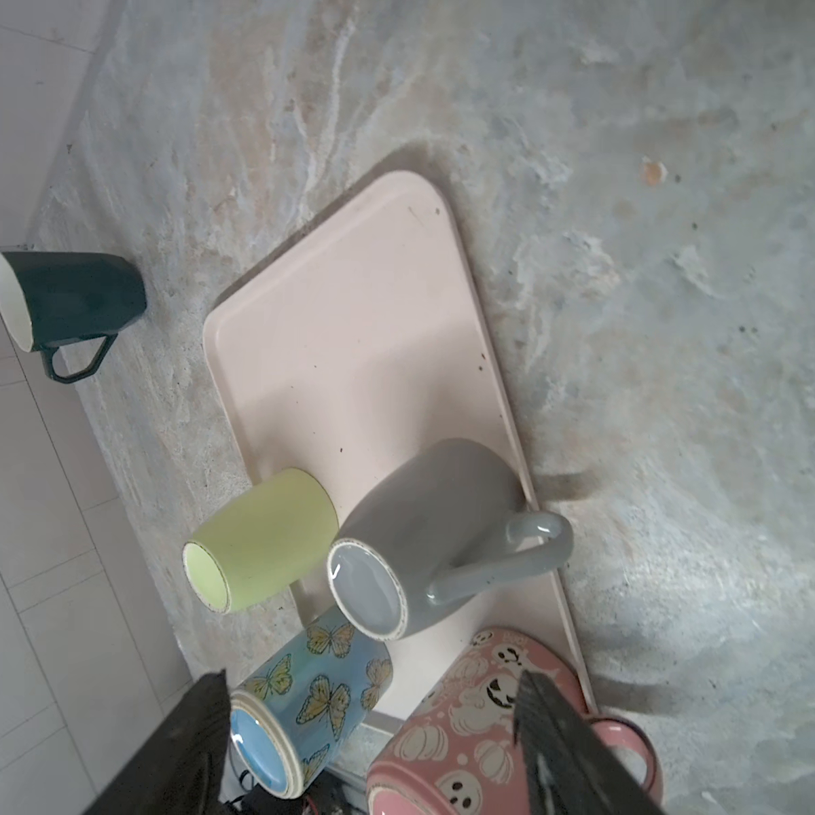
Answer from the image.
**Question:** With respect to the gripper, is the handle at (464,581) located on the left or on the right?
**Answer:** I'm going with right.

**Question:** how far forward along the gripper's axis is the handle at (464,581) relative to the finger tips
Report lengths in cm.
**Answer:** The handle at (464,581): 10.0 cm.

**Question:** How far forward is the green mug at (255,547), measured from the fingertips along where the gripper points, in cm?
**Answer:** Something like 20.6 cm.

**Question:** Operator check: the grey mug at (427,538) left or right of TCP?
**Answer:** For the grey mug at (427,538), it's right.

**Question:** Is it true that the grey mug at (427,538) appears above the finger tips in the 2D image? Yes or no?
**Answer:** Yes.

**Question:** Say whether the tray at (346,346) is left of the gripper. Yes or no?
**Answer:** yes

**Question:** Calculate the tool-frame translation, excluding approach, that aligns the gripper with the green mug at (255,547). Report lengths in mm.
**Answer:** You'd move 81 mm left and 130 mm down.

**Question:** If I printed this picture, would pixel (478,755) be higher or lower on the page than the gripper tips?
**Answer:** Pixel (478,755) is lower in the picture.

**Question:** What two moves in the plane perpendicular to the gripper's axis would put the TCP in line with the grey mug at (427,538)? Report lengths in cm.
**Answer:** It's 3.0 cm right and 5.2 cm down.

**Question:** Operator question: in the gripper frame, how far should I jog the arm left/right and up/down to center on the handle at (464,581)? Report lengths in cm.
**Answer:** You'd move 4.6 cm right and 6.3 cm down.

